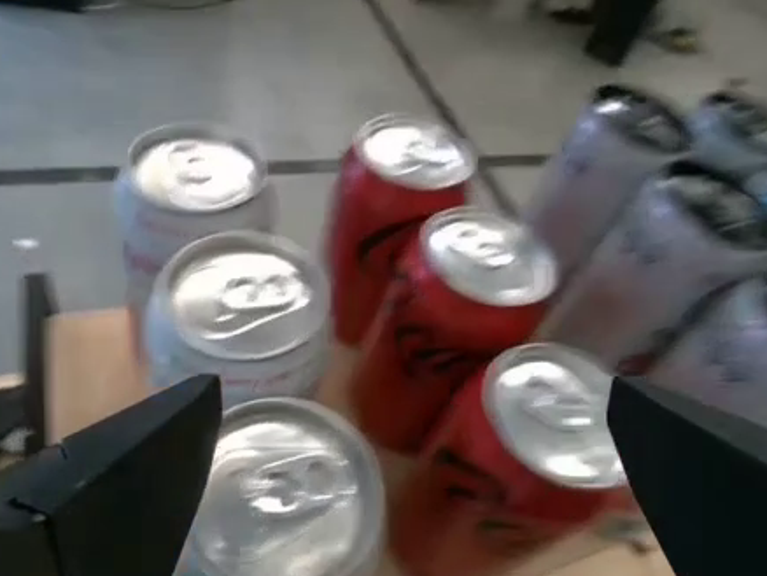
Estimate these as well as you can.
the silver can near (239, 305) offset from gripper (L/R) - Left by 2.1 inches.
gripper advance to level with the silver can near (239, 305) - 3.1 inches.
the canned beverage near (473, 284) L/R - Right.
